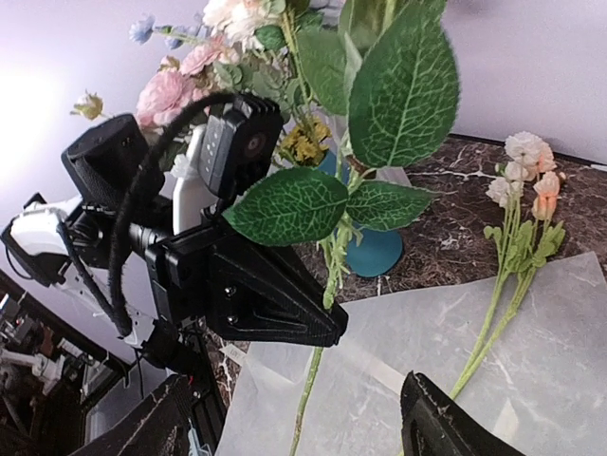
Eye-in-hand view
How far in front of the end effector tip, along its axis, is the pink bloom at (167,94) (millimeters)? The approach-axis offset between the TCP and the pink bloom at (167,94) is 259 millimeters.
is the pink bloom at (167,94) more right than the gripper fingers No
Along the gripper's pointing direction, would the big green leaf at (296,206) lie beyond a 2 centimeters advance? Yes
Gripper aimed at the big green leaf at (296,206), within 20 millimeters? No
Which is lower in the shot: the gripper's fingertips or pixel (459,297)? The gripper's fingertips are lower in the shot.
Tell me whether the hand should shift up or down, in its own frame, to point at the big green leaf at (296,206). In the tool frame, pointing straight at the big green leaf at (296,206) requires the gripper to move up.
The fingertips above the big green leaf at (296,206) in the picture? No.
